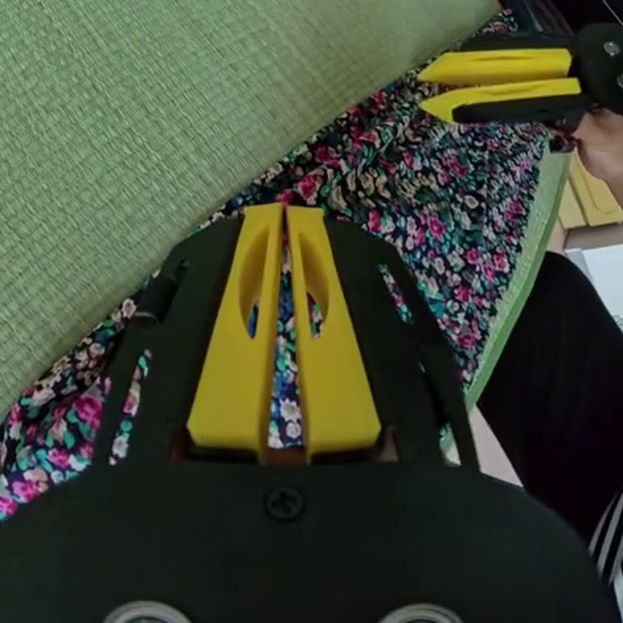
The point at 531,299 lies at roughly 15.9 inches from the camera.
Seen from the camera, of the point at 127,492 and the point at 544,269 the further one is the point at 544,269.
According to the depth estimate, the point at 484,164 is 13.3 inches from the camera.
